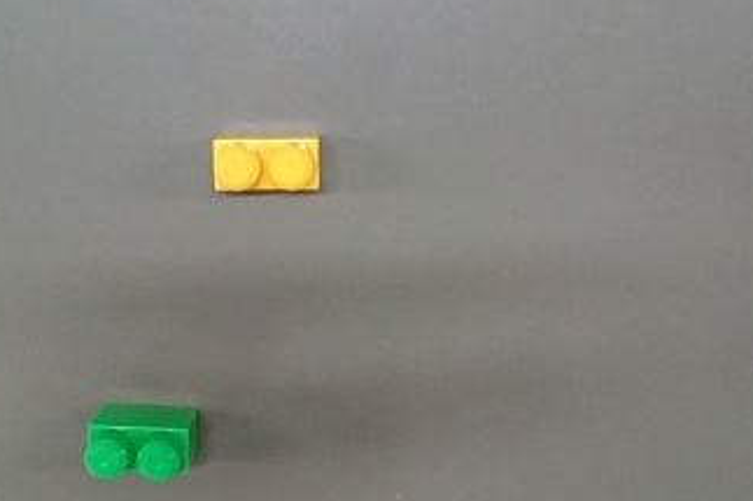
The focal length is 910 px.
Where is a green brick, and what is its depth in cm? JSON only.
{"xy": [148, 439], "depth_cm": 56.7}
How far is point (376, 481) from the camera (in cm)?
62.3
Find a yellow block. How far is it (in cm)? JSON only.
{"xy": [245, 164], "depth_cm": 52.9}
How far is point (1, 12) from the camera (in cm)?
55.1
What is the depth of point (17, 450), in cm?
60.6
